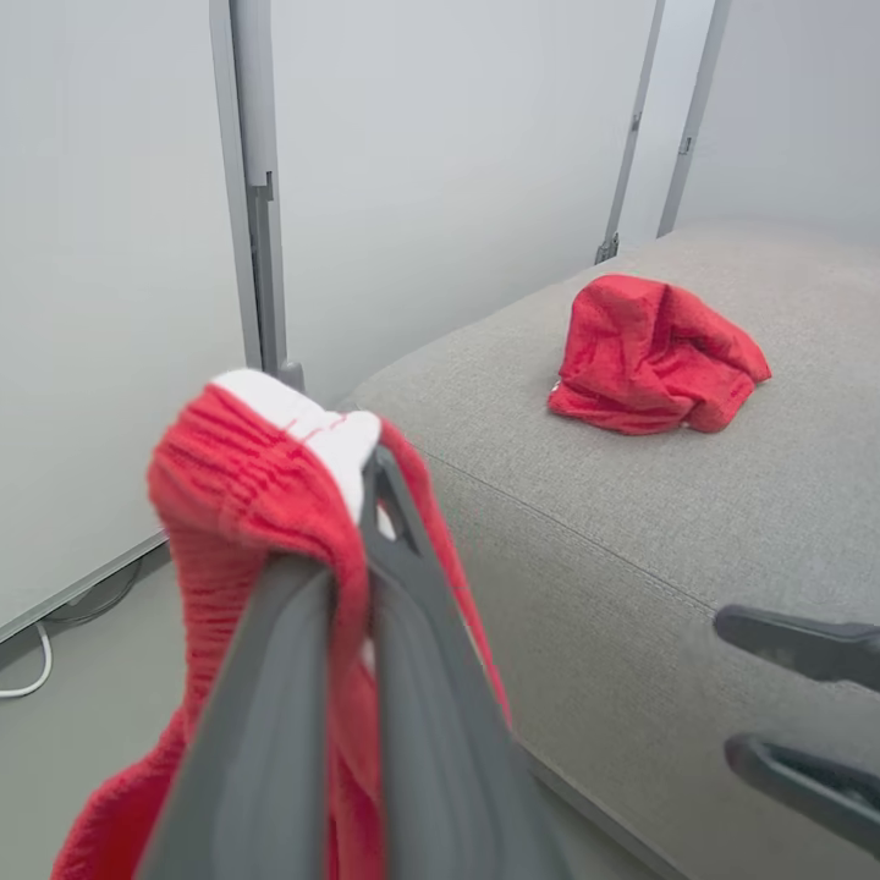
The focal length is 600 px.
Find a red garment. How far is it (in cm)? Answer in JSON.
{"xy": [661, 364], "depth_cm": 47.5}
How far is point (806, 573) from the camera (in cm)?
36.8
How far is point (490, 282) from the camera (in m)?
1.196
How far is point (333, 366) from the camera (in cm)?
94.3
